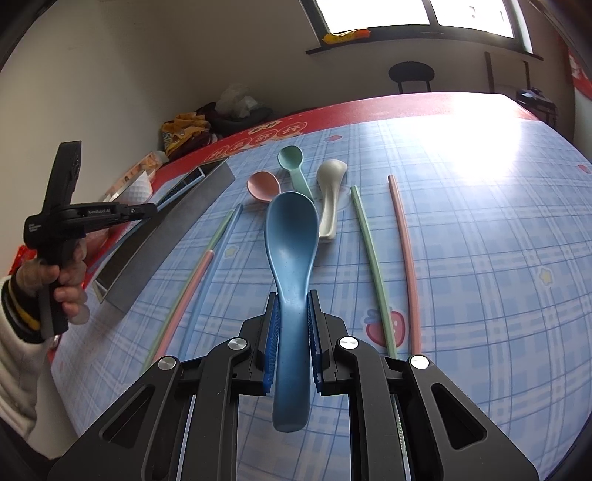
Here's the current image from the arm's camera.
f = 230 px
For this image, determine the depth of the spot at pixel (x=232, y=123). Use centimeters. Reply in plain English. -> The spot at pixel (x=232, y=123) lies at roughly 99.1 cm from the camera.
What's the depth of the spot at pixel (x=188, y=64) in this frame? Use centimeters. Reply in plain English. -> The depth of the spot at pixel (x=188, y=64) is 100.7 cm.
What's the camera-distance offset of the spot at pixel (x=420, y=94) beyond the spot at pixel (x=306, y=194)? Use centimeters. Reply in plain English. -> The distance from the camera to the spot at pixel (x=420, y=94) minus the distance to the spot at pixel (x=306, y=194) comes out to 17.5 cm.
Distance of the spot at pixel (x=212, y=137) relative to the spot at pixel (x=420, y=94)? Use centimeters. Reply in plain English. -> The spot at pixel (x=212, y=137) lies at a distance from the spot at pixel (x=420, y=94) of about 86.2 cm.
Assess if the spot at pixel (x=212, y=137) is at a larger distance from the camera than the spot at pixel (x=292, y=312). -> Yes.
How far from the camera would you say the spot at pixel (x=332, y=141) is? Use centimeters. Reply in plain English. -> The z-distance from the camera to the spot at pixel (x=332, y=141) is 33.3 cm.
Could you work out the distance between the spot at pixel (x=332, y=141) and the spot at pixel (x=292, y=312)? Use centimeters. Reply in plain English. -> As the crow flies, the spot at pixel (x=332, y=141) to the spot at pixel (x=292, y=312) is 30.6 cm.
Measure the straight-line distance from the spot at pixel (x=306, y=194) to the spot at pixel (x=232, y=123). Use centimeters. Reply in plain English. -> The direct distance between the spot at pixel (x=306, y=194) and the spot at pixel (x=232, y=123) works out to 99.3 cm.
